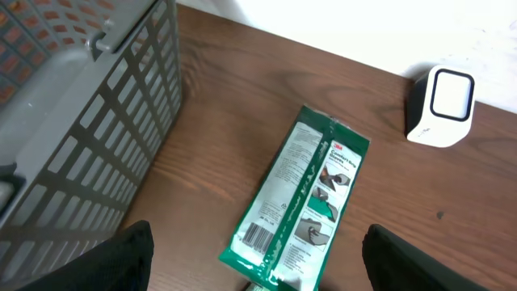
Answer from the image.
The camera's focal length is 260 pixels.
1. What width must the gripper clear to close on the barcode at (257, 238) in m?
0.034 m.
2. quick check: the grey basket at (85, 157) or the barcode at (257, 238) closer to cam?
The grey basket.
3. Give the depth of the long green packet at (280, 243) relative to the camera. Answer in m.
0.365 m.
